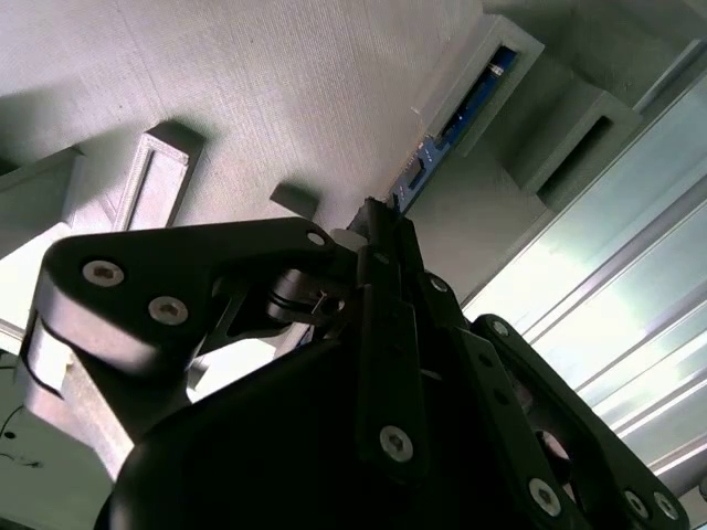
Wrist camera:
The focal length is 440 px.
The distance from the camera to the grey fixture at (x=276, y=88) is 0.147 meters.
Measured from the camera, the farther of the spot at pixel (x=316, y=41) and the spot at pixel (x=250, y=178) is the spot at pixel (x=250, y=178).
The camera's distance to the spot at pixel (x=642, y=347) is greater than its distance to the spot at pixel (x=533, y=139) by 0.051 meters.
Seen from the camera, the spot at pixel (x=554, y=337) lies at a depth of 0.199 meters.
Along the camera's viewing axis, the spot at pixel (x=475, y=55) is 0.119 meters out.
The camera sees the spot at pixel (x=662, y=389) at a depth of 0.210 meters.
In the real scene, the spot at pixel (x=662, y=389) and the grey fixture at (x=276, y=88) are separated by 0.222 meters, point to point.
